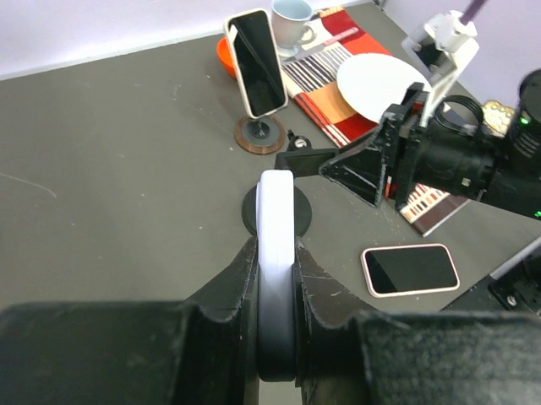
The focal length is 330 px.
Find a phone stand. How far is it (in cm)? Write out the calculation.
Position in the image: (262, 137)
Endpoints: (234, 135), (285, 135)
Apparent size = 285 - 234 = 51 px
True size ≈ 9.3 cm
Depth = focal length × true size / apparent size = 330 × 9.3 / 51 = 60.2 cm
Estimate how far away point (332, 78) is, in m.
0.71
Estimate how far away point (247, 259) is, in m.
0.11
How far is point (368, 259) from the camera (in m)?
0.51
